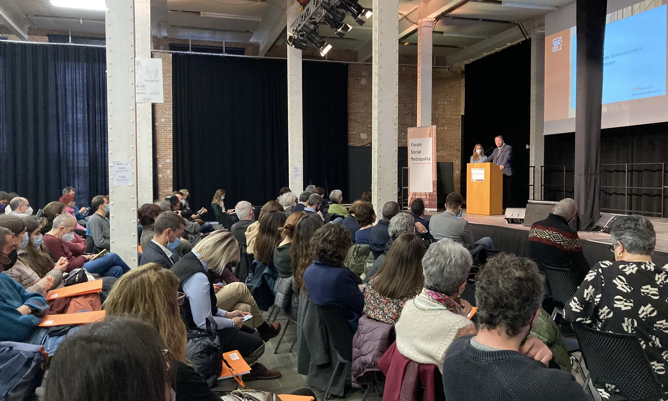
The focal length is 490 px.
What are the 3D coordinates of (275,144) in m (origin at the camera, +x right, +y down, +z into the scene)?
(-1.78, -1.68, 14.66)

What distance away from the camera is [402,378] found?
202cm

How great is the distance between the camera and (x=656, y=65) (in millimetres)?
8172

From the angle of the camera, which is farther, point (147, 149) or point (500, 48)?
point (500, 48)

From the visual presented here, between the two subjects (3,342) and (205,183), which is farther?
(205,183)

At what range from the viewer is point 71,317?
8.59 feet

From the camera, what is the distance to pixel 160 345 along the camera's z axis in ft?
3.13

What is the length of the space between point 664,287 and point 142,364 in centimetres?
232

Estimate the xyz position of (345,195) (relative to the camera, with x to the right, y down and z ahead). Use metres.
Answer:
(0.36, -0.15, 15.18)

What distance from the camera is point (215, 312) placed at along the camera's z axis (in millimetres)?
2850

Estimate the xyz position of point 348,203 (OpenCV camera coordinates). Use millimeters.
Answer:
(445, 105, 14875)

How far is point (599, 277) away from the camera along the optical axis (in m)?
2.40

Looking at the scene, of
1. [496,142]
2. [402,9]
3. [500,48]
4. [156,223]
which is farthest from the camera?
[500,48]

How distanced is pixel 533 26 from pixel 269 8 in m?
6.47

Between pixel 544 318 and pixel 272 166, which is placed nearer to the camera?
pixel 544 318

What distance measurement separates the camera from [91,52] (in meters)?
12.9

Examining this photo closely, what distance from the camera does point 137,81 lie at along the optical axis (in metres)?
4.57

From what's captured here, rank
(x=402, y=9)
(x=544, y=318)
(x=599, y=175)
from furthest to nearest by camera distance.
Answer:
1. (x=402, y=9)
2. (x=599, y=175)
3. (x=544, y=318)

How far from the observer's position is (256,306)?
11.6 ft

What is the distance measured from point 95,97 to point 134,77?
10057 millimetres

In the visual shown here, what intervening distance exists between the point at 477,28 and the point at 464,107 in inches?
136

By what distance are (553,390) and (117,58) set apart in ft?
13.9

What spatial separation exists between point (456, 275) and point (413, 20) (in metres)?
10.5
